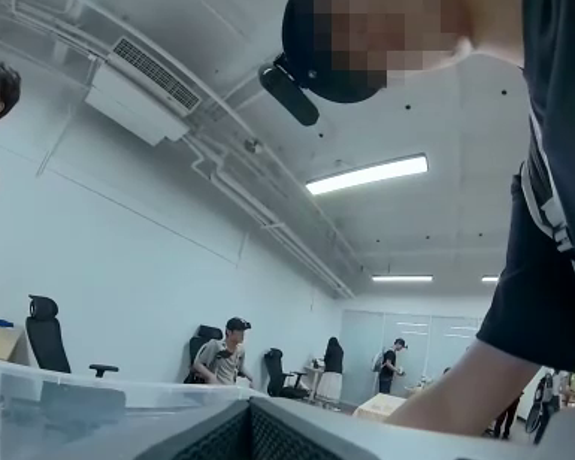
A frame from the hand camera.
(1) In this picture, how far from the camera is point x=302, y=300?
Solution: about 4.49 m
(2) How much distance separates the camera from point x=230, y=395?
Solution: about 0.42 m
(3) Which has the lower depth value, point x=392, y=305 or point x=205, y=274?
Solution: point x=205, y=274
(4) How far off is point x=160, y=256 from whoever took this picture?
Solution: about 2.22 m
